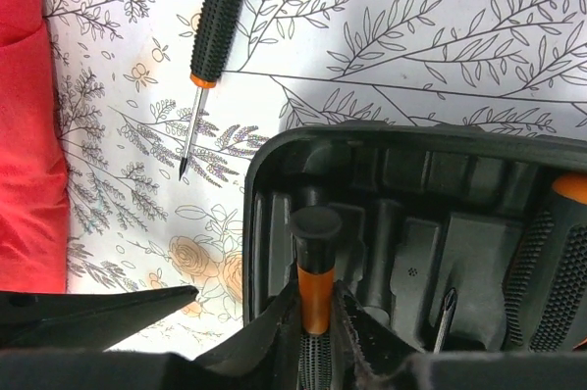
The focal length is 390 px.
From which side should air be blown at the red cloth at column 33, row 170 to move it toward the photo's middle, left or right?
left

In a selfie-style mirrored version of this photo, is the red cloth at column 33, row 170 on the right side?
yes

